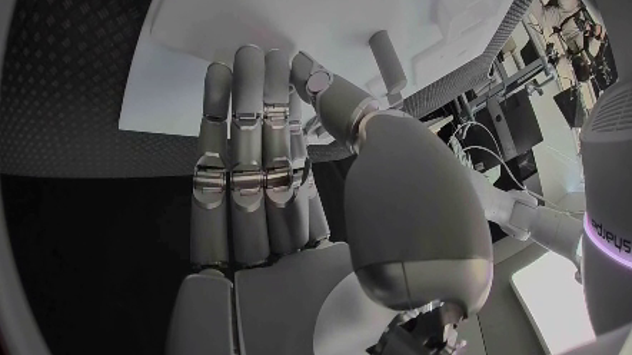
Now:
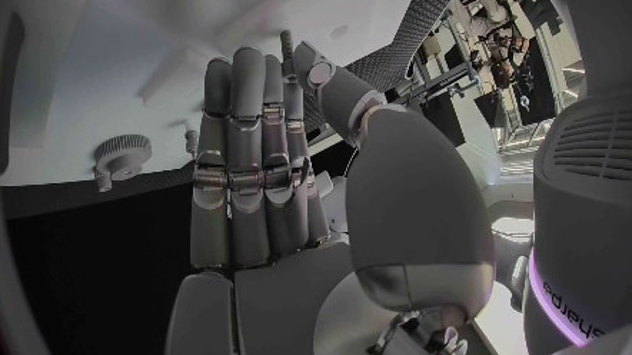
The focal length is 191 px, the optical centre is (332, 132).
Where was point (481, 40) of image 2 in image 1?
[555, 32]
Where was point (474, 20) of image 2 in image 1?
[546, 11]
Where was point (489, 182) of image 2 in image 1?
[569, 189]
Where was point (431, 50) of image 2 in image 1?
[506, 47]
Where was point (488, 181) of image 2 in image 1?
[567, 188]
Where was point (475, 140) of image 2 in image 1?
[553, 142]
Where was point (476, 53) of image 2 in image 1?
[552, 46]
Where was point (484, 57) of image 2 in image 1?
[560, 50]
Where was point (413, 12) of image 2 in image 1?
[496, 33]
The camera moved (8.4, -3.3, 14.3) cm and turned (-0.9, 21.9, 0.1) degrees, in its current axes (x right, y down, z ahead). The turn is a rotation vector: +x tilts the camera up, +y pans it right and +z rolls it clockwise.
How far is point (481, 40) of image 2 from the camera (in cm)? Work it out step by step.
Match in image 1: (555, 32)
Lens distortion: too large to triangulate
Estimated depth ≈ 189.0 cm
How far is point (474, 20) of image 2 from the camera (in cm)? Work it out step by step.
Match in image 1: (546, 11)
Lens distortion: too large to triangulate
Estimated depth ≈ 169.2 cm
